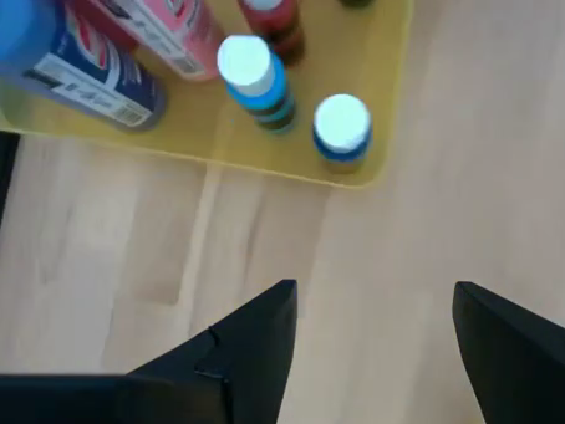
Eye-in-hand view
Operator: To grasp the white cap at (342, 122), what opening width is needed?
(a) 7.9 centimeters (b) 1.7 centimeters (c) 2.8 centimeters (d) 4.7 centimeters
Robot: c
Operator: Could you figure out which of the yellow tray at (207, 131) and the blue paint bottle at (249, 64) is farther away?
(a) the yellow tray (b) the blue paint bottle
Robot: a
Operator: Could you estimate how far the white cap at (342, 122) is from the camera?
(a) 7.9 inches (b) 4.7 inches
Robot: a
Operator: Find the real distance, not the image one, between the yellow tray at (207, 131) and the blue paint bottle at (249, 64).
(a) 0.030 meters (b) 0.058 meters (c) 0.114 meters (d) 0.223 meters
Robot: c
